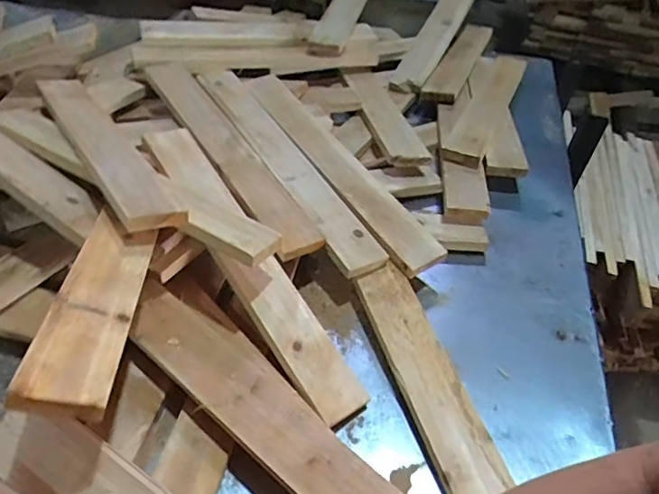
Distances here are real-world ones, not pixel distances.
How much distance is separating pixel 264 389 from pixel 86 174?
1.231 ft

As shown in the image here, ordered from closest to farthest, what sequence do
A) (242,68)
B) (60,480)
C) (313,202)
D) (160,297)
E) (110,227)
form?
1. (60,480)
2. (110,227)
3. (160,297)
4. (313,202)
5. (242,68)

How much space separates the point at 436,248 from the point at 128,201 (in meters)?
0.437

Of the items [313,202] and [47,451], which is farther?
[313,202]

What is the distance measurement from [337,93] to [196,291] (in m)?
0.600

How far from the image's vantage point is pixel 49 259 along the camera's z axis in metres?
0.713

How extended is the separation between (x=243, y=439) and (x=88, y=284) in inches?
8.87

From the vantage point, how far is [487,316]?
758 mm

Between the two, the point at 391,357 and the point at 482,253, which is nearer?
the point at 391,357

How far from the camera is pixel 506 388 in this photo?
67.8 cm

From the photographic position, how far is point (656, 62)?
233.7 centimetres

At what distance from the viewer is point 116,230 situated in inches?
24.30

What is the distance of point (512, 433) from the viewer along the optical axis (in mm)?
635

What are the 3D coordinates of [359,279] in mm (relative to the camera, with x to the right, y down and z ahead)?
(43, 46, 738)

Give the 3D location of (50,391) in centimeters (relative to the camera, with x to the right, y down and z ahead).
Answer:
(-20.9, 10.8, 39.3)

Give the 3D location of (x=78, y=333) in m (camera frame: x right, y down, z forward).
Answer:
(-0.217, 0.075, 0.452)

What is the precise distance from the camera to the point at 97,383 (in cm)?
41.3

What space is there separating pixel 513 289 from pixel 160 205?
52.8 centimetres

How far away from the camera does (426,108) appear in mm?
1170

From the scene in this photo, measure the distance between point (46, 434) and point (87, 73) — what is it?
0.835m

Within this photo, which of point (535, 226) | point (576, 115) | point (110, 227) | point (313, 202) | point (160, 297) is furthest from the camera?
point (576, 115)

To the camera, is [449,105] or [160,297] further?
[449,105]

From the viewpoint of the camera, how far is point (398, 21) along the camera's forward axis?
143.1cm
